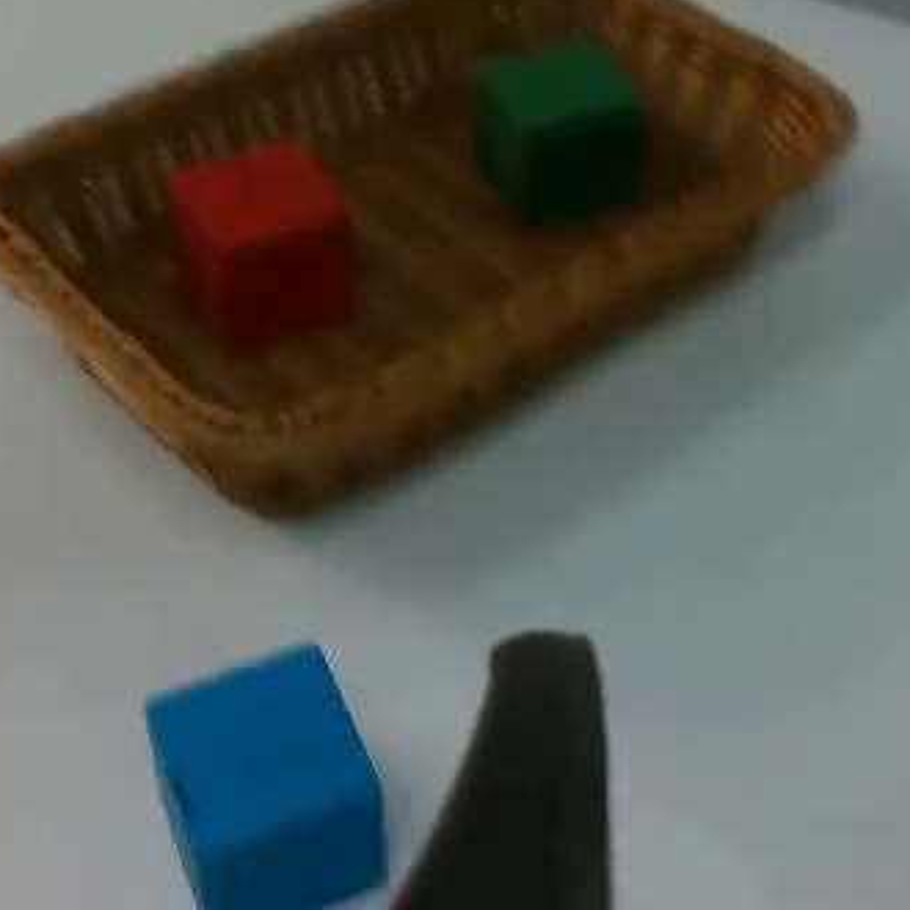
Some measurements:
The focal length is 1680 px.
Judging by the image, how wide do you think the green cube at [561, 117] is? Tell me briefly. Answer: The breadth of the green cube at [561, 117] is about 0.070 m.
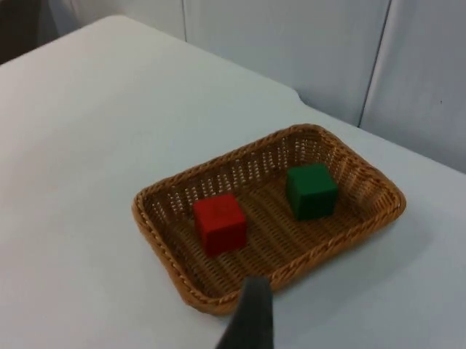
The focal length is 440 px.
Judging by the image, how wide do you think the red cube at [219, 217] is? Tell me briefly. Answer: The breadth of the red cube at [219, 217] is about 0.059 m.
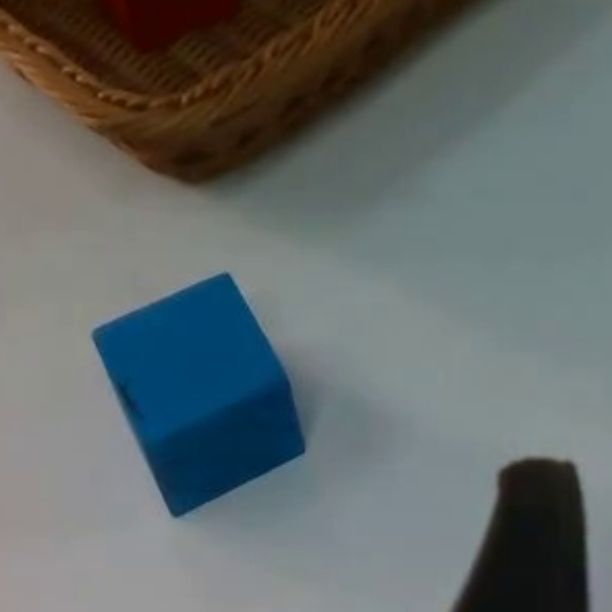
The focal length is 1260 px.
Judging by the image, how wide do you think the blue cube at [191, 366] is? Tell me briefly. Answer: The breadth of the blue cube at [191, 366] is about 0.048 m.
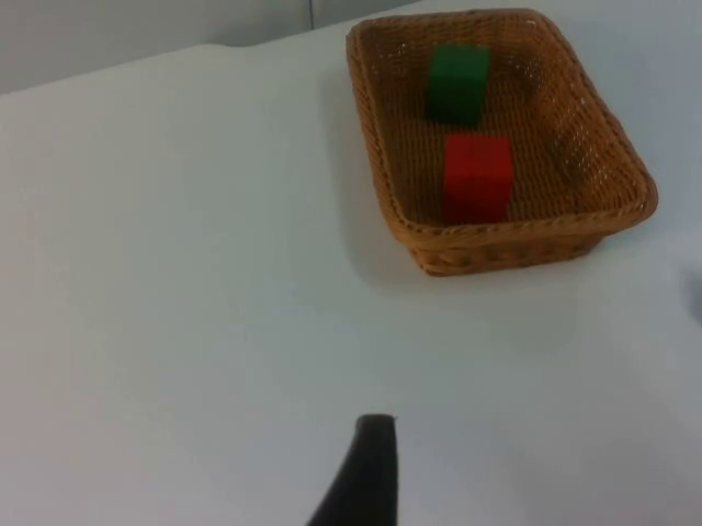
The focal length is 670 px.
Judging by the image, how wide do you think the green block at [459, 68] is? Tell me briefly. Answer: The breadth of the green block at [459, 68] is about 0.048 m.
